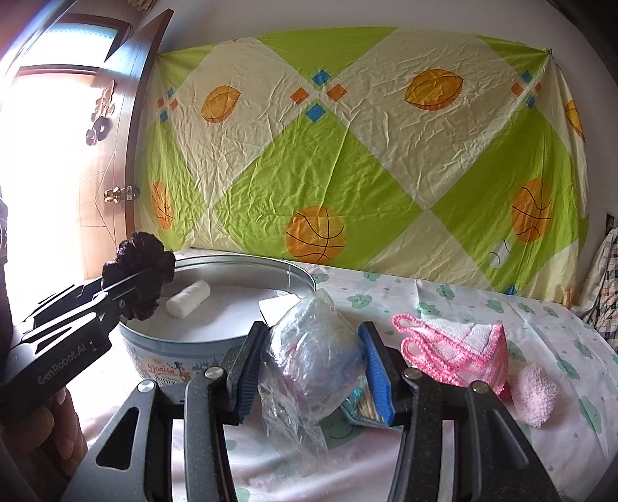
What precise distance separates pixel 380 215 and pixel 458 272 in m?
0.236

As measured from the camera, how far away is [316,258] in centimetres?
58.6

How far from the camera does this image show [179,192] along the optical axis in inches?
25.33

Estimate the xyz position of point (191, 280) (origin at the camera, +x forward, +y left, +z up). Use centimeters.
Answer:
(38.2, 21.2, -2.6)

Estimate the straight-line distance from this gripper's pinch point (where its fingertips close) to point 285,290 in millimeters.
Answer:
267

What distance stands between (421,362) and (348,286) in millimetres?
312

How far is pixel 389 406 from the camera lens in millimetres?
65

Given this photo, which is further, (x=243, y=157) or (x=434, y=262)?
(x=243, y=157)

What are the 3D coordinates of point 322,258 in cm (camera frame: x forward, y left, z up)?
(58.2, -2.7, 1.8)

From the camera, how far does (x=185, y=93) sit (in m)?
0.545

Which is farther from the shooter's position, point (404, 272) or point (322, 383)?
point (404, 272)

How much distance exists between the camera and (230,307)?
34.7 cm

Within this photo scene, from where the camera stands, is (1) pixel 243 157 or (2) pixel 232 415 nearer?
(2) pixel 232 415

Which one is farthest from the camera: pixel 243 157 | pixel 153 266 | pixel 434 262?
pixel 243 157

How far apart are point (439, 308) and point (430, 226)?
0.645ft

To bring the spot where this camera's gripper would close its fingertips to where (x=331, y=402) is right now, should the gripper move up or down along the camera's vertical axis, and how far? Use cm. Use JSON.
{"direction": "down", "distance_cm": 2.1}

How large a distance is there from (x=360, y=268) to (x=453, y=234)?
24.2cm

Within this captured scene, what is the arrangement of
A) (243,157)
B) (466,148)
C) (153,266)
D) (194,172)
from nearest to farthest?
(153,266), (466,148), (243,157), (194,172)

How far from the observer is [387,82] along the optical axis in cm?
39.6

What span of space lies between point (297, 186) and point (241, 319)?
13.50 inches

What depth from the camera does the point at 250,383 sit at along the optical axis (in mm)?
80

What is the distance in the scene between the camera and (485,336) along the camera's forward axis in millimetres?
170

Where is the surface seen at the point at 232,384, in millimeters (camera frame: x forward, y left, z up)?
(72, 28, -41)

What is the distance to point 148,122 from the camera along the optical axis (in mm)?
614

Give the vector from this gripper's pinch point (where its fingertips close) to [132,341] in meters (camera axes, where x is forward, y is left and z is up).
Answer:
(0.031, 0.162, -0.031)

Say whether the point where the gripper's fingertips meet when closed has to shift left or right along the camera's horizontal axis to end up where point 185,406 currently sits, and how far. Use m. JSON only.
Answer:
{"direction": "left", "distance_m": 0.040}
